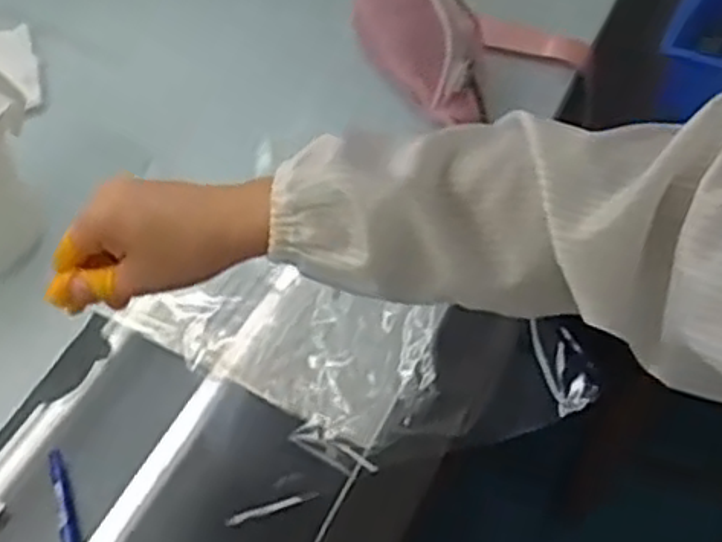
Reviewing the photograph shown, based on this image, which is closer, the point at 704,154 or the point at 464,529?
the point at 704,154

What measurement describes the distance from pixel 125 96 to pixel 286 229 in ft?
3.39

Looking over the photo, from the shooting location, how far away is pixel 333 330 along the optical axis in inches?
27.19

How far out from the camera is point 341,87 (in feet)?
4.61

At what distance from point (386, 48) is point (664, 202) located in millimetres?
396

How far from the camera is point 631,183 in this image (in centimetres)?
43.7

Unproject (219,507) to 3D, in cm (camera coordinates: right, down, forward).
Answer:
(-12.7, 20.7, 79.8)

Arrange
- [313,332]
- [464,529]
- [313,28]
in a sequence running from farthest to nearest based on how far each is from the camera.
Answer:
1. [313,28]
2. [464,529]
3. [313,332]

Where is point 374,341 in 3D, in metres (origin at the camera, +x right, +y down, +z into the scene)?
(0.009, 0.051, 0.673)

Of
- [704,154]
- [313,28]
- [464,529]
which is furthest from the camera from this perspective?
[313,28]

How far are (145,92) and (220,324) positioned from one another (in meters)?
0.82

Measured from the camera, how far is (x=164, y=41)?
4.366 feet

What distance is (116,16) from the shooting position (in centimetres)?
129.8

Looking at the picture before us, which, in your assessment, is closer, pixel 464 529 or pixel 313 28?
pixel 464 529

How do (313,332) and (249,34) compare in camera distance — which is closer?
(313,332)

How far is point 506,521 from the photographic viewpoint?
106.9 cm

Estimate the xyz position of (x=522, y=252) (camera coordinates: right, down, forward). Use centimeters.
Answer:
(8.2, -1.0, 47.0)

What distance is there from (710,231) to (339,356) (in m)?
0.34

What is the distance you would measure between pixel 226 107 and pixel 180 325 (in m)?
0.82

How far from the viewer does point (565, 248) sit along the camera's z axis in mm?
444

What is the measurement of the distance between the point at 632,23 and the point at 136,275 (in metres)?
0.70

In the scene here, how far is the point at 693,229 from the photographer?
412mm

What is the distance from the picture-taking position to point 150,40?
4.371ft
